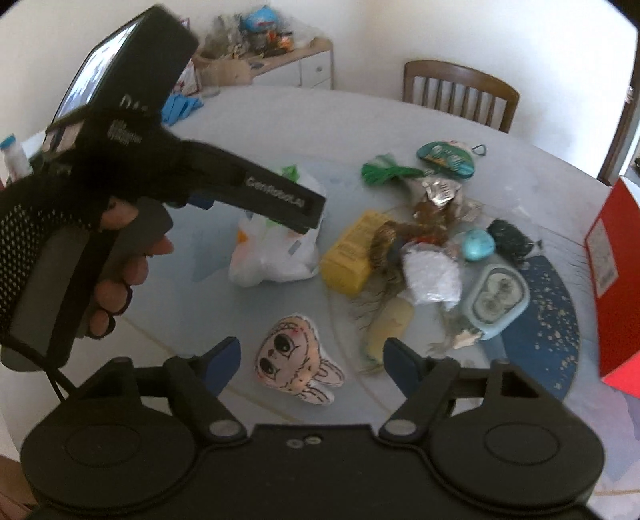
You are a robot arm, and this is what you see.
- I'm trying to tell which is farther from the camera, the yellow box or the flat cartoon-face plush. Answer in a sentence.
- Of the yellow box and the flat cartoon-face plush, the camera is farther from the yellow box.
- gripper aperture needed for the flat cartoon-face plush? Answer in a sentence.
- Width-wise, the flat cartoon-face plush comes in at 0.06 m.
